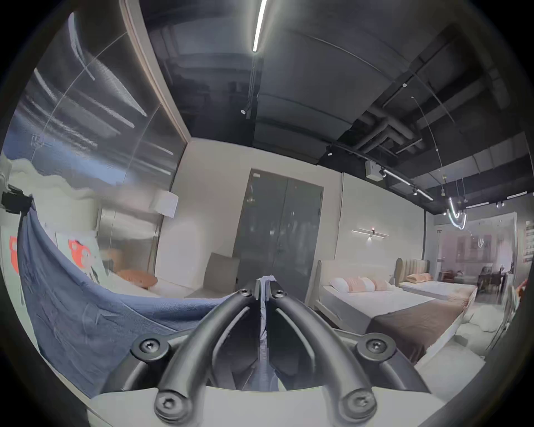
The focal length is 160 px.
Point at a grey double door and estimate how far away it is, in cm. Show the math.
Location: (276, 230)
Edge pixels: (238, 226), (316, 243)
Span in the image = √((316 - 238)² + (243 - 226)²) = 80 px
Physical span ≈ 146.3 cm
Depth = focal length × physical span / span in the image = 160 × 146.3 / 80 = 292.6 cm
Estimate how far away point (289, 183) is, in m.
2.908
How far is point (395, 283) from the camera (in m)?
2.773
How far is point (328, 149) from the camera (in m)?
2.149
